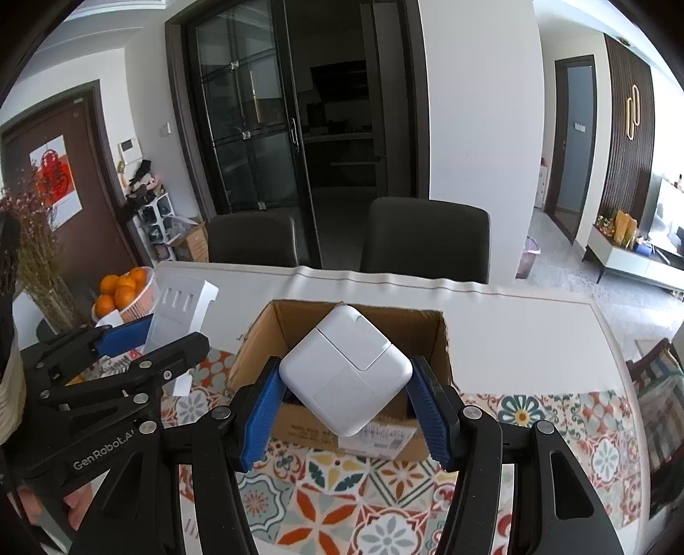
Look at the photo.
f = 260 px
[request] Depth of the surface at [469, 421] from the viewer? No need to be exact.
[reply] 0.07 m
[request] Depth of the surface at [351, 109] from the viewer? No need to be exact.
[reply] 2.80 m
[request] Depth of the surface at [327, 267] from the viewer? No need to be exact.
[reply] 2.03 m
